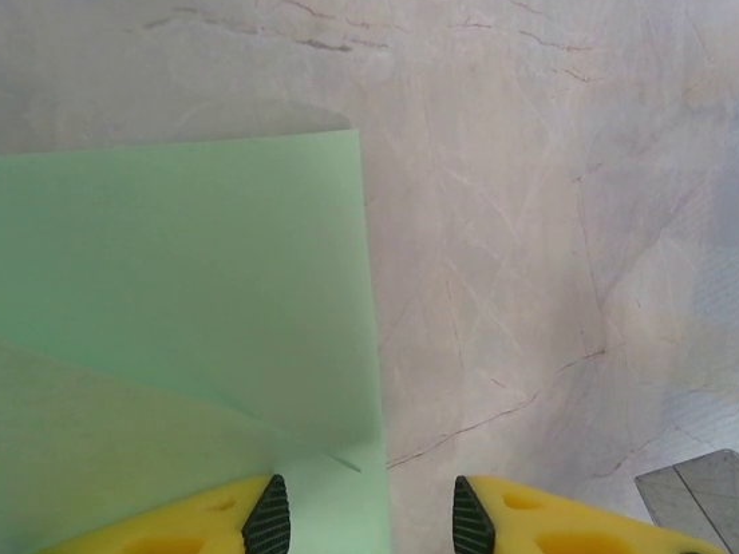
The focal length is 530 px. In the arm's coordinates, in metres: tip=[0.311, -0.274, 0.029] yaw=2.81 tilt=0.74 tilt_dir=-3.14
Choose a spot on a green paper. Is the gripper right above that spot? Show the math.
Green paper: pixel (161, 335)
Spot straight below the gripper: (328, 476)
Gap right in the image ≈ -0.029 m
Gap up in the image ≈ 0.035 m
Image right, in the arm's axes = (cos(yaw), sin(yaw)) = (cos(2.81), sin(2.81)) = (-0.946, 0.326)
Image up, in the arm's axes = (-sin(yaw), cos(yaw)) = (-0.326, -0.946)
Move = gap right × image right + gap up × image up = -0.029 × (-0.946, 0.326) + 0.035 × (-0.326, -0.946) = (0.016, -0.043) m
Target = tip + move = (0.311, -0.274) + (0.016, -0.043) = (0.327, -0.317) m
Distance to move = √(0.016² + (-0.043)²) = 0.046 m
Lined up (within 0.02 m)? 0.046 ≥ 0.02, so no
